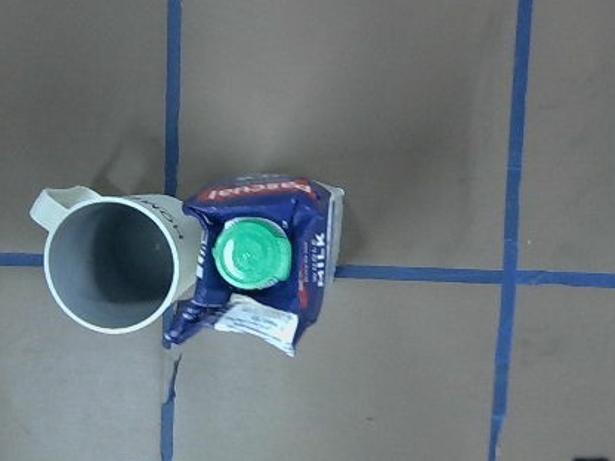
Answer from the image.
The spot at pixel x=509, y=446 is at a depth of 50.2 centimeters.
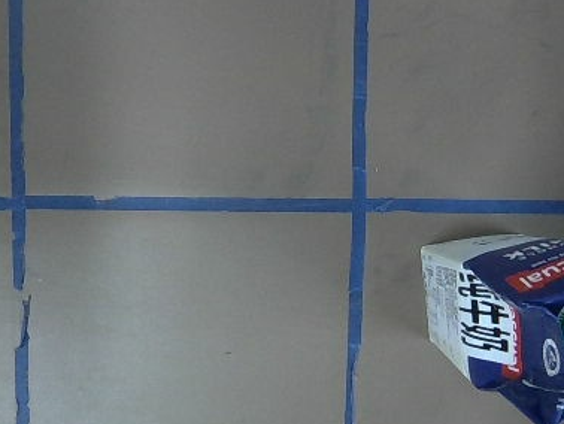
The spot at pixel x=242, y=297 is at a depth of 50.6 centimeters.
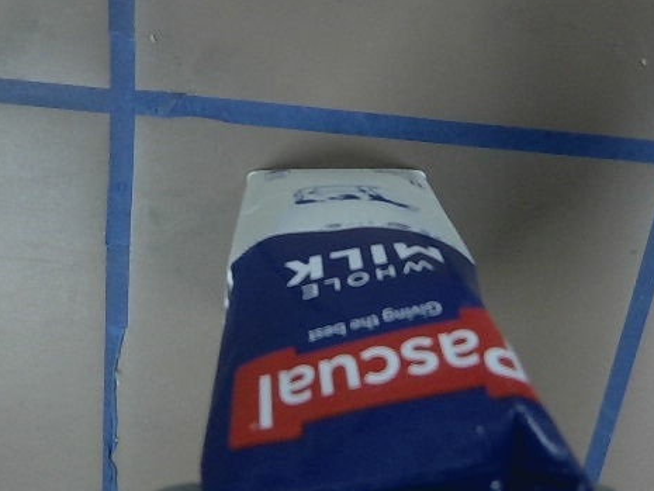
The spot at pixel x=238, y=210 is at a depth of 28.1 centimeters.
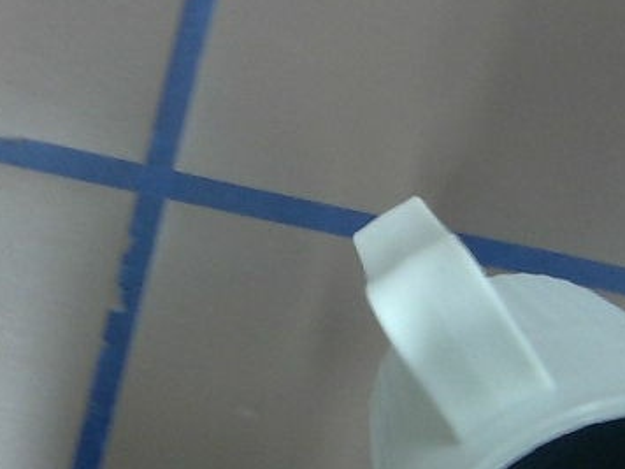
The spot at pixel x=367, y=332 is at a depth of 28.6 centimeters.
